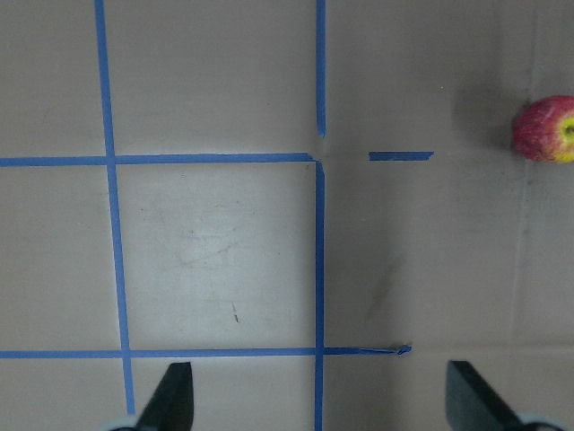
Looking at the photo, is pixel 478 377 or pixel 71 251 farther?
pixel 71 251

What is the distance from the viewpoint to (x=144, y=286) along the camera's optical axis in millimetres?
502

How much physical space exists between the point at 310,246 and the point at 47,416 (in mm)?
405

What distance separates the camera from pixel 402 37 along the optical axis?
454mm

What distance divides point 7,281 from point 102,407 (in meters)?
0.197

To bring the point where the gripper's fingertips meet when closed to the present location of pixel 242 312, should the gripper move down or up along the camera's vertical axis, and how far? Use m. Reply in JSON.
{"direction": "down", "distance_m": 0.060}

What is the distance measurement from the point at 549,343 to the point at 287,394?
335mm

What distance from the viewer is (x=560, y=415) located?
0.536 metres

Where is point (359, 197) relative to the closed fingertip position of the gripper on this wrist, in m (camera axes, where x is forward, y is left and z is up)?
(0.324, -0.068, 0.078)

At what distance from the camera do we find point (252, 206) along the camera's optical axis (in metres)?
0.485

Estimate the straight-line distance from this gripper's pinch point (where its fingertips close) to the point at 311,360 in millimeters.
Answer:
380

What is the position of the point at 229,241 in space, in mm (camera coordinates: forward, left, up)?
(493, 73, -32)

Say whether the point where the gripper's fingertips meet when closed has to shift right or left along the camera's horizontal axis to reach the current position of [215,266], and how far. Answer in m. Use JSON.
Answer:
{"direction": "left", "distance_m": 0.102}

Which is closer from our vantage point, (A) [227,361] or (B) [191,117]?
(B) [191,117]

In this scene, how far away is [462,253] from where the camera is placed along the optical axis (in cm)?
49.7

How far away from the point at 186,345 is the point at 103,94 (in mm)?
311

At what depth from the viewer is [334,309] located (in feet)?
1.667

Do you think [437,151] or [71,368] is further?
[71,368]

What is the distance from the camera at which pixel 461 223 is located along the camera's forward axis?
1.609 ft

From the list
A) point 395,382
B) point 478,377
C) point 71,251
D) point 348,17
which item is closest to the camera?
point 478,377

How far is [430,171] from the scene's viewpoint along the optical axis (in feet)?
1.573

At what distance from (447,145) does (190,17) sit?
31.8 centimetres

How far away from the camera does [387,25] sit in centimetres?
45.2

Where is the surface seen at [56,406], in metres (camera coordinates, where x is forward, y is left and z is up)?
(0.529, 0.301, -0.245)

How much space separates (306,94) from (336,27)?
3.08 inches

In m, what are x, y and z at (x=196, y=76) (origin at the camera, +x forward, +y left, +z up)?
(0.460, 0.104, 0.153)

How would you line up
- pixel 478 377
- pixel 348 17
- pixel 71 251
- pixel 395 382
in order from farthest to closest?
pixel 395 382
pixel 71 251
pixel 348 17
pixel 478 377
